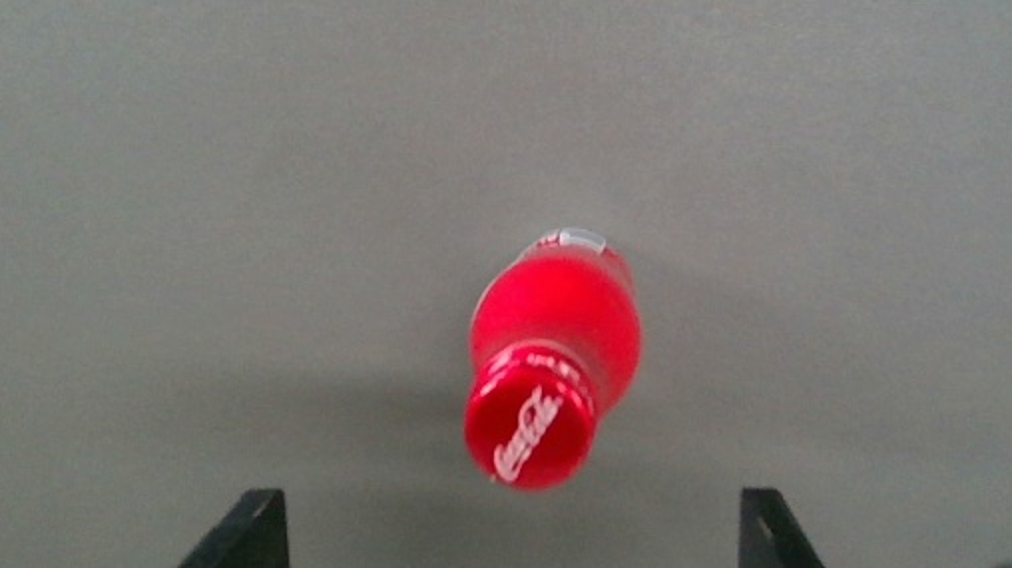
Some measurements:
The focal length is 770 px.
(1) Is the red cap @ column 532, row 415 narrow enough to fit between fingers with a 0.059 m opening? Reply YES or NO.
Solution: YES
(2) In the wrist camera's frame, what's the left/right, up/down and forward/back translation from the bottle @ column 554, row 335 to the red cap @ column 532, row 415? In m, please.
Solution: left by 0.00 m, down by 0.01 m and back by 0.02 m
